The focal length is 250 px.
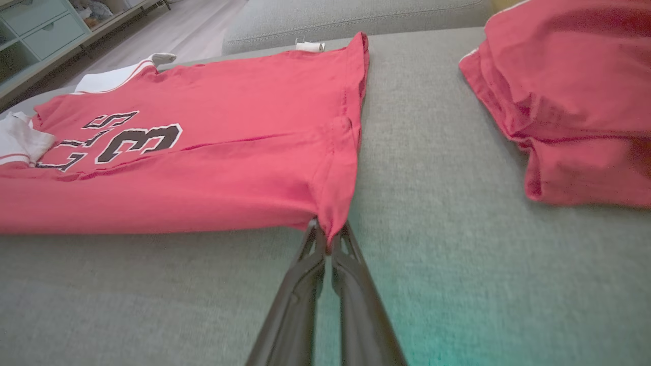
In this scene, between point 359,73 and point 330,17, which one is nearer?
point 359,73

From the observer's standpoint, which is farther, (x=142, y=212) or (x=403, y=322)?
(x=142, y=212)

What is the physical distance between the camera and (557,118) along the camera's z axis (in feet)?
0.405

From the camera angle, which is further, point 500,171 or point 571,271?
point 500,171

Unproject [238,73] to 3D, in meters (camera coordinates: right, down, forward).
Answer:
(-0.086, -0.128, 0.246)

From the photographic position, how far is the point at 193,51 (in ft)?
4.818

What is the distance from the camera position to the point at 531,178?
124mm

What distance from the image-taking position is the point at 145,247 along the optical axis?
0.153 metres

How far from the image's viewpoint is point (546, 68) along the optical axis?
0.144 meters

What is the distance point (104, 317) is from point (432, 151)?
0.214 m

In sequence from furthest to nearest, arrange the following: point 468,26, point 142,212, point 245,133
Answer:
1. point 468,26
2. point 245,133
3. point 142,212

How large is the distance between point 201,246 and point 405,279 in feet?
0.374

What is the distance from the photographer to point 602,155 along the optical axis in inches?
4.45

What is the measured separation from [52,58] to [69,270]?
7.640 ft

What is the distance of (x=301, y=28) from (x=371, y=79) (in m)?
0.338

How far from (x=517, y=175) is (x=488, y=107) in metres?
0.051

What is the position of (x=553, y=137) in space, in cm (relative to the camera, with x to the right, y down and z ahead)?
(11.8, -3.5, 12.7)

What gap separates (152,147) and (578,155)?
0.267 meters

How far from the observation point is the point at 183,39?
1.656 m

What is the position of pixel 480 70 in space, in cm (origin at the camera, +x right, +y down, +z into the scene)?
(11.4, -9.8, 18.2)

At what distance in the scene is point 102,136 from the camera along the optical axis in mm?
212

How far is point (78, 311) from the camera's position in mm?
139

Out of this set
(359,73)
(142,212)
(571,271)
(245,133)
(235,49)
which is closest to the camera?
(571,271)
